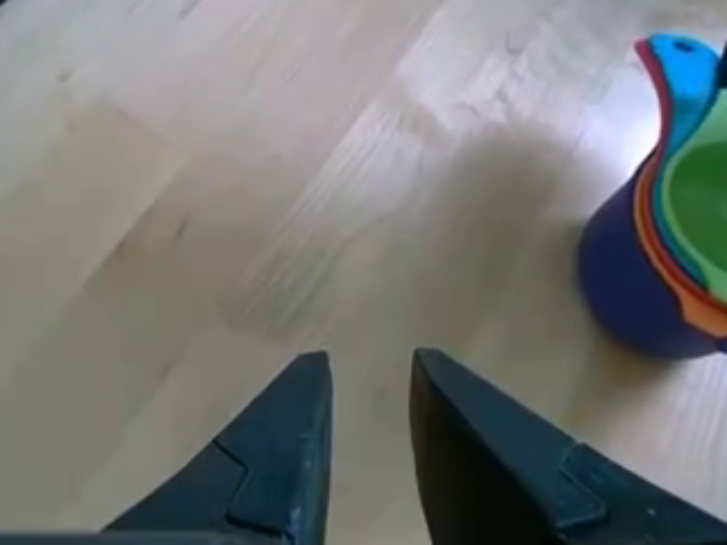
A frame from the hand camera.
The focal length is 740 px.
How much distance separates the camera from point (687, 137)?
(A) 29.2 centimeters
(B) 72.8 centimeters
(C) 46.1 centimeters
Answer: A
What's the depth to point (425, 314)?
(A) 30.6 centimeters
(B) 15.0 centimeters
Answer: A
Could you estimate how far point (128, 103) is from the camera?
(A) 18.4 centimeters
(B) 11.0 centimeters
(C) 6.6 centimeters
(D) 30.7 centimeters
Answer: D
